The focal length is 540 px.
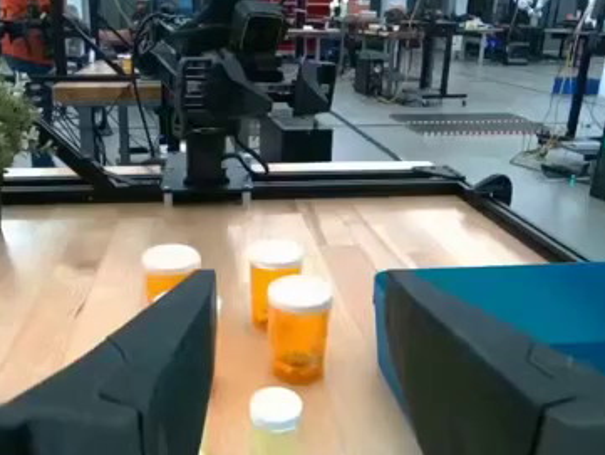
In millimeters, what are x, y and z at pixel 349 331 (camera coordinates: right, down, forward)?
(38, 87, 467)

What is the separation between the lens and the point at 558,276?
447 mm

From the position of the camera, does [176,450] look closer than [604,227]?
Yes

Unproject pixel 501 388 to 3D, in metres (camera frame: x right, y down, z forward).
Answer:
(0.024, 0.020, 0.070)

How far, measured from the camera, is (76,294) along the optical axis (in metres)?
0.498

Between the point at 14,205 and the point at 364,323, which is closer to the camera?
the point at 364,323

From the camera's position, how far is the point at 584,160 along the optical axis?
3.339m

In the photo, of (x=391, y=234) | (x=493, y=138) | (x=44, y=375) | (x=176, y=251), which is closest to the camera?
(x=44, y=375)

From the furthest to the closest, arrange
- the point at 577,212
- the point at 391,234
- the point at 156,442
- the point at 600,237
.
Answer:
1. the point at 577,212
2. the point at 600,237
3. the point at 391,234
4. the point at 156,442

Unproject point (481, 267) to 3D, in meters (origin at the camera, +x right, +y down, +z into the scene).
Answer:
(0.136, 0.030, 0.432)

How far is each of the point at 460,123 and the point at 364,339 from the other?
4.130m

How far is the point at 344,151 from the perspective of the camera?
3.456m

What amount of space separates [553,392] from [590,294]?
1.445 feet

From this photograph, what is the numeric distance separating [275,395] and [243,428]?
79mm

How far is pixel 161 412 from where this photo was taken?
0.215ft

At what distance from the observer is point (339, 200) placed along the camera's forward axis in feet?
2.582

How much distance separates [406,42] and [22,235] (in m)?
4.601

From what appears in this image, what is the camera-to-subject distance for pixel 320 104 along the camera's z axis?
0.558 meters

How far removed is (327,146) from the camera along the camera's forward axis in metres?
2.605

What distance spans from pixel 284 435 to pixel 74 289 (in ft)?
1.025

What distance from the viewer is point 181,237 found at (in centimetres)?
63.6

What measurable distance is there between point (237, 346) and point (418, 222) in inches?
14.17
